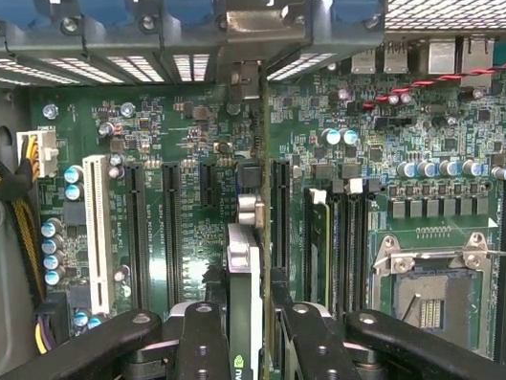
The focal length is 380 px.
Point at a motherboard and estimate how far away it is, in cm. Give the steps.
Location: (387, 173)
Edge pixels: (40, 206), (502, 213)
Size in the image = sqrt((502 - 40)**2 + (213 - 206)**2) = 462 px
Actual size ~ 27.6 cm
Depth = focal length * actual size / size in the image = 380 * 27.6 / 462 = 22.7 cm
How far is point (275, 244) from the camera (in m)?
0.218
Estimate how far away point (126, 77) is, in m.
0.170
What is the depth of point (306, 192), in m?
0.216
